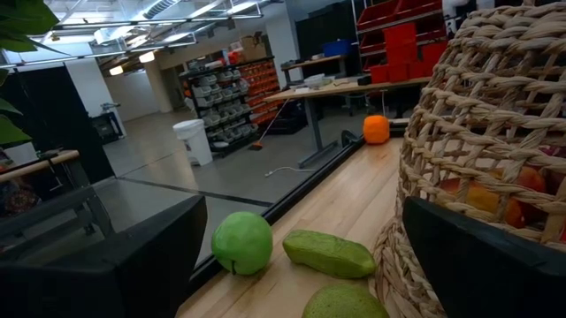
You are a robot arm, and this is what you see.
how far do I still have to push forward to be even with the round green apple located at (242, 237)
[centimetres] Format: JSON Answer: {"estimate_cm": 20.7}
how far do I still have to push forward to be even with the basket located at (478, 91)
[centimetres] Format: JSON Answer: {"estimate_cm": 8.9}
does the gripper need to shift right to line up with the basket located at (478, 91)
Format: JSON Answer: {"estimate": true}
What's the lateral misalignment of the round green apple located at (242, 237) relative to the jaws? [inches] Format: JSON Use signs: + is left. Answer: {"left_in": 2.5}
